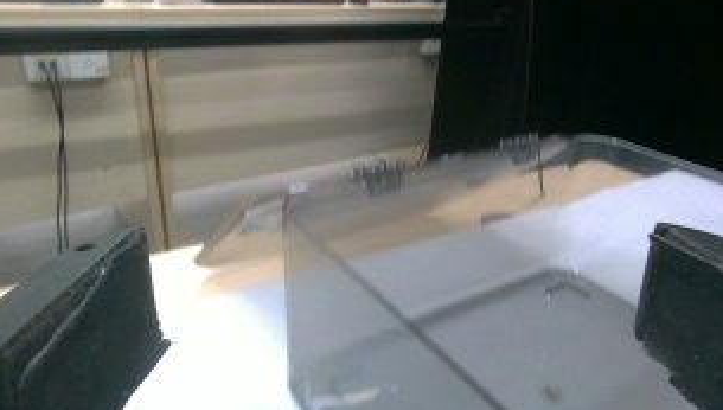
Query: Which has more distance from the camera: pixel (489, 107) or the lid at (399, 181)? Answer in a sentence.
Result: Pixel (489, 107) is more distant.
Query: Work out how far pixel (278, 174) is from the camera's viewpoint. Round it. Answer in a sentence.
Result: I'd say 163 centimeters.
Query: In terms of distance to the camera, which is greater: pixel (503, 5) or the box at (506, 332)? Answer in a sentence.
Result: Pixel (503, 5) is the farther one.
Query: I want to know how far pixel (489, 126) is from the camera. Round it. Tell me briefly.
Result: About 150 centimeters.
